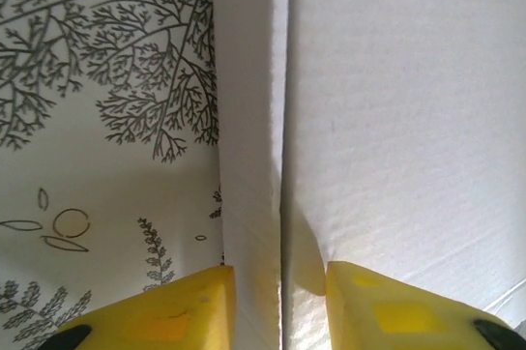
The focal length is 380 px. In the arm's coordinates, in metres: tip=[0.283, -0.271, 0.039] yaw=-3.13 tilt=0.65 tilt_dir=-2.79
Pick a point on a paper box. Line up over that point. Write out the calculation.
Paper box: pixel (398, 83)
Spot straight below the gripper: (281, 282)
Gap right in the picture: about 0.032 m
Gap up in the picture: about 0.048 m
Picture right, in the arm's axes = (cos(yaw), sin(yaw)) = (cos(-3.13), sin(-3.13)) = (-1.000, -0.012)
Picture up, in the arm's axes = (-sin(yaw), cos(yaw)) = (0.012, -1.000)
Move = gap right * picture right + gap up * picture up = 0.032 * (-1.000, -0.012) + 0.048 * (0.012, -1.000) = (-0.031, -0.048) m
Target = tip + move = (0.283, -0.271) + (-0.031, -0.048) = (0.252, -0.319) m
Distance to move = sqrt((-0.031)^2 + (-0.048)^2) = 0.057 m
Already lined up (within 0.02 m)? 0.057 >= 0.02, so no
